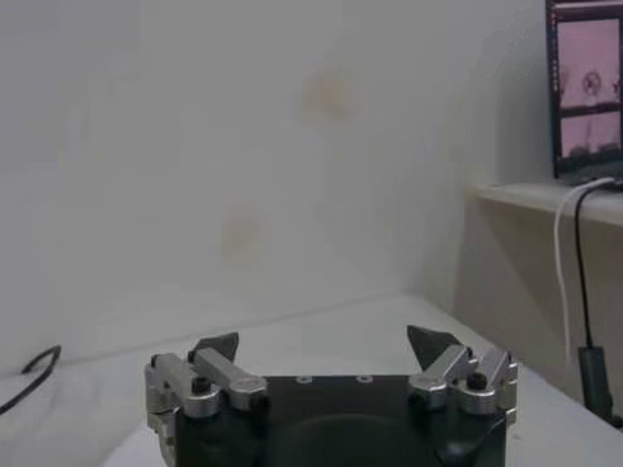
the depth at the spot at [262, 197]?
Approximately 61 cm
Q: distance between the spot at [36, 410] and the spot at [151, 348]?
Approximately 16 cm
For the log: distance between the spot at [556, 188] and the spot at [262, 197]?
Approximately 43 cm
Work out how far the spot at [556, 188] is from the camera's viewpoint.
Approximately 61 cm
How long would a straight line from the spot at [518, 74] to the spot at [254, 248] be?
Approximately 52 cm
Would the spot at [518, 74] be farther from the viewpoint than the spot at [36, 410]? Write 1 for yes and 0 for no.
1
